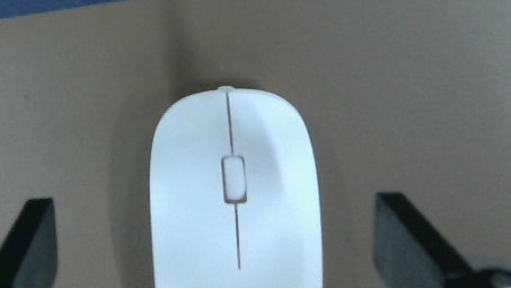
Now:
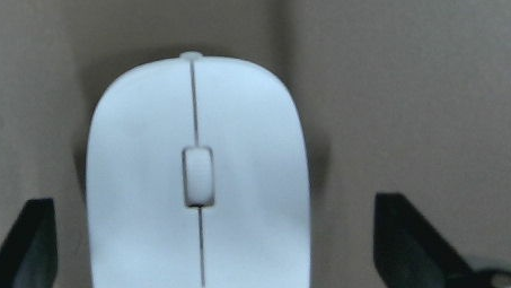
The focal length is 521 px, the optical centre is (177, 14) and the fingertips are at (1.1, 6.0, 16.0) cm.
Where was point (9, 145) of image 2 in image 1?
[87, 159]
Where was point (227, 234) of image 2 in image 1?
[256, 225]
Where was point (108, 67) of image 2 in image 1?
[164, 97]
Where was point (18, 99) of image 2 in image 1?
[96, 123]
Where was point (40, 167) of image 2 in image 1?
[111, 176]
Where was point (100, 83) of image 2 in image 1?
[159, 109]
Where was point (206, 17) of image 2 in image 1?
[237, 59]
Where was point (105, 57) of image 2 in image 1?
[161, 89]
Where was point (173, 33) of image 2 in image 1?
[211, 71]
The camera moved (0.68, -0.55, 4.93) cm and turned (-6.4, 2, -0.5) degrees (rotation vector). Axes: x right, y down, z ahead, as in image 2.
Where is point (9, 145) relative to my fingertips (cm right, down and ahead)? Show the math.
Same point in image 1: (87, 159)
Lens distortion: small
Corrected for the turn = (87, 159) rotated by (6.4, -2, 0.5) degrees = (70, 98)
Disparity in x = 70 - 9 = 61 px
Pixels from centre = 70 - 177 = -107 px
Depth = (focal length × move right - pixels from centre × move ahead) / disparity = (521 × 0.68 - (-107) × 4.93) / 61 = (354.28 - (-527.51)) / 61 = 881.79 / 61 = 14.5 cm
Right of the camera = (x - centre x) × depth / focal length = (9 - 177) × 14.5 / 521 = -4.7 cm
Down from the camera = (y - centre y) × depth / focal length = (145 - 14) × 14.5 / 521 = 3.6 cm
From the fingertips = (right, down, depth) - fingertips = (-4.7, 3.6, 14.5) - (1.1, 6.0, 16.0) = (-5.8, -2.4, -1.5) cm
If I closed now, would that point be between the fingertips? no
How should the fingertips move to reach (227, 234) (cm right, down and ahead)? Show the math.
Same point in image 1: (256, 225)
Lens distortion: small
Corrected for the turn = (256, 225) rotated by (6.4, -2, 0.5) degrees = (233, 160)
Disparity in y = 160 - 234 = -74 px
Pixels from centre = 160 - 14 = 146 px
Depth = (focal length × move down - pixels from centre × move ahead) / disparity = (521 × (-0.55) - 146 × 4.93) / (-74) = (-286.55 - 719.78) / (-74) = -1006.33 / (-74) = 13.6 cm
Right of the camera = (x - centre x) × depth / focal length = (227 - 177) × 13.6 / 521 = 1.3 cm
Down from the camera = (y - centre y) × depth / focal length = (234 - 14) × 13.6 / 521 = 5.7 cm
From the fingertips = (right, down, depth) - fingertips = (1.3, 5.7, 13.6) - (1.1, 6.0, 16.0) = (0.2, -0.3, -2.4) cm
If I closed now, would that point be between the fingertips? yes
